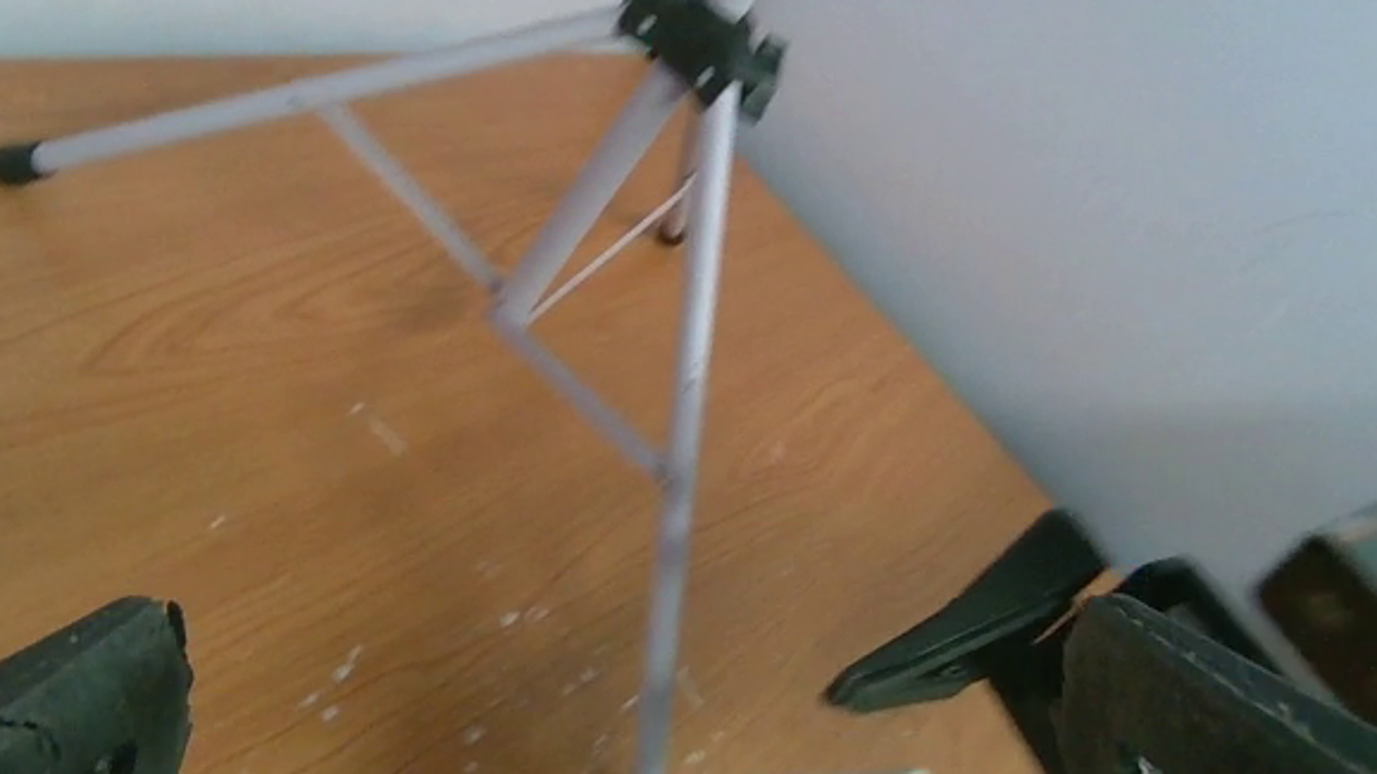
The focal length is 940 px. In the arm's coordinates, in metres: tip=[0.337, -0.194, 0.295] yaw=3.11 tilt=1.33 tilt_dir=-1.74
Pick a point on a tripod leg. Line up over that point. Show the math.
Tripod leg: pixel (25, 163)
Spot straight below the gripper: below the image
Error right in the image: about -0.170 m
Error up in the image: about 0.310 m
Image right, in the arm's axes = (cos(yaw), sin(yaw)) = (cos(3.11), sin(3.11)) = (-1.000, 0.032)
Image up, in the arm's axes = (-sin(yaw), cos(yaw)) = (-0.032, -1.000)
Move = error right * image right + error up * image up = -0.170 * (-1.000, 0.032) + 0.310 * (-0.032, -1.000) = (0.160, -0.315) m
Goal = tip + move = (0.337, -0.194) + (0.160, -0.315) = (0.497, -0.509) m
Length of the move = sqrt(0.160^2 + (-0.315)^2) = 0.353 m
Lined up to begin with (within 0.02 m)? 0.353 >= 0.02, so no
